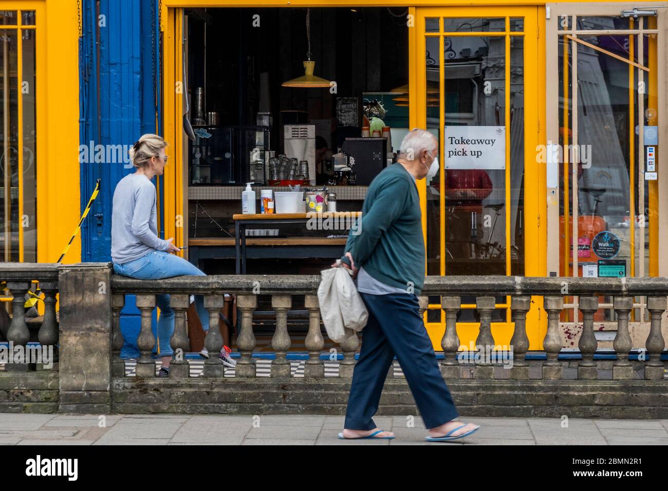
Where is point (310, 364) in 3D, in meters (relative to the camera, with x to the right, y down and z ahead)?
(-0.17, 0.86, 6.94)

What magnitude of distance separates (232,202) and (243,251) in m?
1.75

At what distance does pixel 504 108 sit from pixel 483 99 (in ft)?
0.71

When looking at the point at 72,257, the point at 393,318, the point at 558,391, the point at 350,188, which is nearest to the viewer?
the point at 393,318

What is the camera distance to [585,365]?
6914mm

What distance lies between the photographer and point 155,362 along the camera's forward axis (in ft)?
25.6

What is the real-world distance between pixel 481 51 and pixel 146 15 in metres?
3.16

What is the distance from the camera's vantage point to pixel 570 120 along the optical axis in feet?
29.6

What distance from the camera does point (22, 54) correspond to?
9102 millimetres

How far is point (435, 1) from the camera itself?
898cm

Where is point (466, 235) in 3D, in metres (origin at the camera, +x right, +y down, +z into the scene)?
(1.27, -0.10, 9.23)

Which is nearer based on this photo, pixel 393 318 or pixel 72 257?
pixel 393 318

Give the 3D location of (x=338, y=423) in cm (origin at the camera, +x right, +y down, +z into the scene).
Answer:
(3, 123, 666)

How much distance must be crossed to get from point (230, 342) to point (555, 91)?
13.2ft

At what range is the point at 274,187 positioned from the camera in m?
11.1

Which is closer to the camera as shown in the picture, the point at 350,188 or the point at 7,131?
the point at 7,131

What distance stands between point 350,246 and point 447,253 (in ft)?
11.1

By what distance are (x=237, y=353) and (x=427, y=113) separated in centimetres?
291

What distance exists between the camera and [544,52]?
29.7 ft

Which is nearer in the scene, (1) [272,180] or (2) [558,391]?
(2) [558,391]

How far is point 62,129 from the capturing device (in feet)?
29.3

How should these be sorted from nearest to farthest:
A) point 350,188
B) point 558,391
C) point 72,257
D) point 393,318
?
point 393,318 → point 558,391 → point 72,257 → point 350,188

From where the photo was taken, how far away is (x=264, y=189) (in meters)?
10.3
